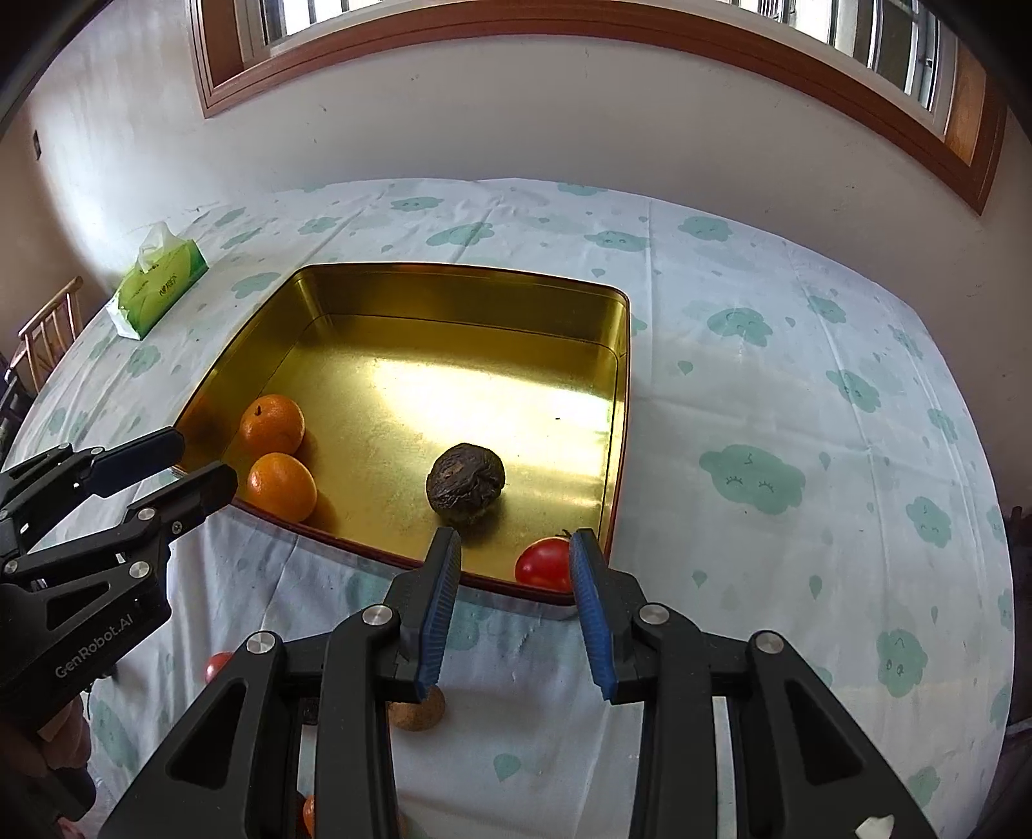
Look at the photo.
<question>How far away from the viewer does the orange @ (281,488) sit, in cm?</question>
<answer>16.9 cm.</answer>
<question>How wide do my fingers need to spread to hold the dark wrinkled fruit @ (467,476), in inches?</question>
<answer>1.5 in.</answer>
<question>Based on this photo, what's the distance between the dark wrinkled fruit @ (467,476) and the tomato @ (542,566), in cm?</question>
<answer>5.0 cm.</answer>
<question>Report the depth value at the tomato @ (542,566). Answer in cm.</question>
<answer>15.0 cm.</answer>
